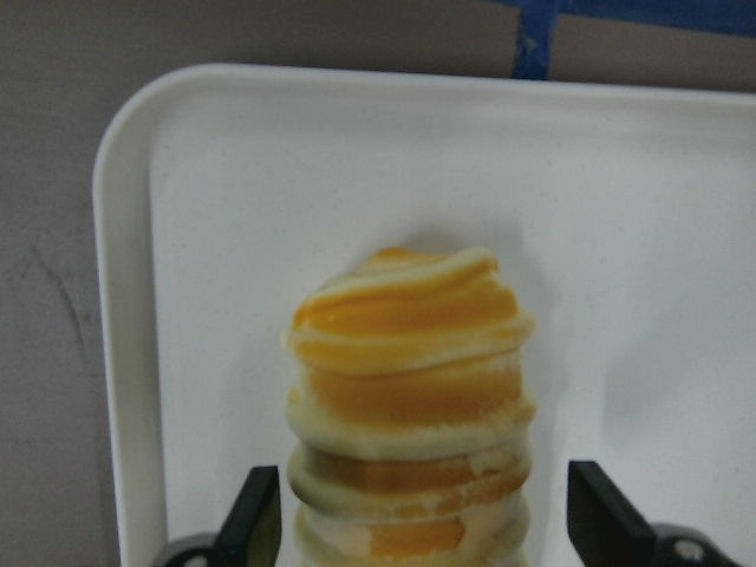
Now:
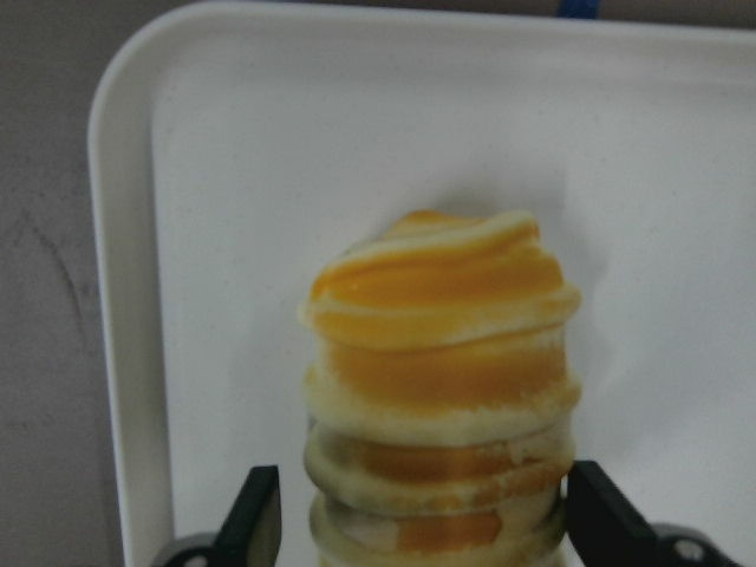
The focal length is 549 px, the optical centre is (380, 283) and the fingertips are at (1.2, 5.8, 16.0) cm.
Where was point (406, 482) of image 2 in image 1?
[378, 493]
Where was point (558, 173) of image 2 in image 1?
[516, 211]
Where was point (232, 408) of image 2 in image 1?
[221, 425]
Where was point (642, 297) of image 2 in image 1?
[593, 321]
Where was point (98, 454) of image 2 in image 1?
[98, 469]
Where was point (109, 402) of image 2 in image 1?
[108, 421]
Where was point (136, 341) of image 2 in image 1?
[134, 366]
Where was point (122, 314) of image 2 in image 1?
[121, 341]
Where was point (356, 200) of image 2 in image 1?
[334, 236]
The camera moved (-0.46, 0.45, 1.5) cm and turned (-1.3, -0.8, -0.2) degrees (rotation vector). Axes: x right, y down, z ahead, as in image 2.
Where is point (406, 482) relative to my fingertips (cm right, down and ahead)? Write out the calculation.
Same point in image 1: (378, 493)
Lens distortion: small
Corrected for the turn = (378, 493) rotated by (1.3, 0.8, 0.2) degrees = (385, 479)
Parallax in x = 385 - 406 = -21 px
Pixels from centre = 385 - 380 = 5 px
Depth = (focal length × move right - pixels from centre × move ahead) / parallax = (549 × (-0.46) - 5 × 1.5) / (-21) = (-252.54 - 7.5) / (-21) = -260.04 / (-21) = 12.4 cm
Right of the camera = (x - centre x) × depth / focal length = (406 - 380) × 12.4 / 549 = 0.6 cm
Down from the camera = (y - centre y) × depth / focal length = (482 - 283) × 12.4 / 549 = 4.5 cm
Offset = (right, down, depth) - fingertips = (0.6, 4.5, 12.4) - (1.2, 5.8, 16.0) = (-0.6, -1.3, -3.6) cm
Between the fingers? maybe
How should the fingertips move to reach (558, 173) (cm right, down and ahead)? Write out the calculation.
Same point in image 1: (516, 211)
Lens distortion: small
Corrected for the turn = (516, 211) rotated by (1.3, 0.8, 0.2) degrees = (525, 199)
Parallax in x = 525 - 558 = -33 px
Pixels from centre = 525 - 380 = 145 px
Depth = (focal length × move right - pixels from centre × move ahead) / parallax = (549 × (-0.46) - 145 × 1.5) / (-33) = (-252.54 - 217.5) / (-33) = -470.04 / (-33) = 14.2 cm
Right of the camera = (x - centre x) × depth / focal length = (558 - 380) × 14.2 / 549 = 4.6 cm
Down from the camera = (y - centre y) × depth / focal length = (173 - 283) × 14.2 / 549 = -2.8 cm
Offset = (right, down, depth) - fingertips = (4.6, -2.8, 14.2) - (1.2, 5.8, 16.0) = (3.4, -8.6, -1.8) cm
Between the fingers? no
